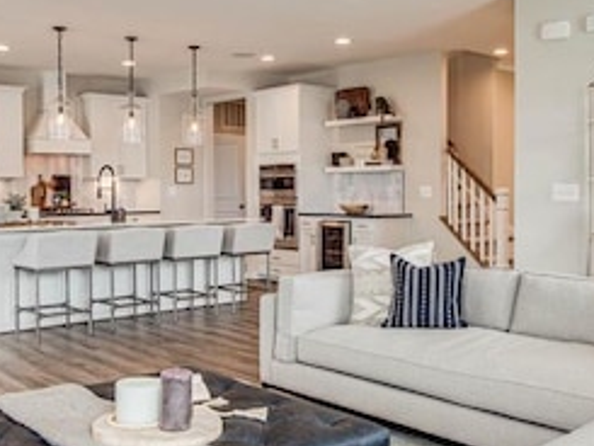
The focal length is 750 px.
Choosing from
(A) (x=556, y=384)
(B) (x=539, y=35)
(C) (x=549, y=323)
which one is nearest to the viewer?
(A) (x=556, y=384)

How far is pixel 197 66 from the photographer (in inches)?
360

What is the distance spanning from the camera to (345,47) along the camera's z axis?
805 centimetres

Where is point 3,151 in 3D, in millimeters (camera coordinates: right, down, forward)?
(-3537, -869, 9015)

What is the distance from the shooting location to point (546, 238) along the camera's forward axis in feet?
18.3

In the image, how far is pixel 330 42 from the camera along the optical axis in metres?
7.75

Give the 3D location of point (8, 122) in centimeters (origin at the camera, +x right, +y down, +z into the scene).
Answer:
(-347, -122, 899)

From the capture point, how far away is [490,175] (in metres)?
9.36

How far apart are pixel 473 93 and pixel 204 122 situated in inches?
156

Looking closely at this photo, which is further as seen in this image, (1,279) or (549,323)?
(1,279)

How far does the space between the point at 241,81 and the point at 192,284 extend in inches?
136

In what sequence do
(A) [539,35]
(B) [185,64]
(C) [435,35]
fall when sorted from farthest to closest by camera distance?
(B) [185,64]
(C) [435,35]
(A) [539,35]

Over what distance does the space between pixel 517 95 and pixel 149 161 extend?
19.8 feet

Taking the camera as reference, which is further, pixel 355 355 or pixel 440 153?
pixel 440 153

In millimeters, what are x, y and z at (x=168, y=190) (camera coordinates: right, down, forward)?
(-1848, -479, 10754)

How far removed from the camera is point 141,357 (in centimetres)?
538

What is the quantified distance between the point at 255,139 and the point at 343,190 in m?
1.34

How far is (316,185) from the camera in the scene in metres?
9.41

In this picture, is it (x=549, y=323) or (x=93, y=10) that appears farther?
(x=93, y=10)

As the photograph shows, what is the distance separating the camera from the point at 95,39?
7.44m

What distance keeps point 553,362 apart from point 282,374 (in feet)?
5.01

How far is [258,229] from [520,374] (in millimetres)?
4997

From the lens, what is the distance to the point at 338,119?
9.32m
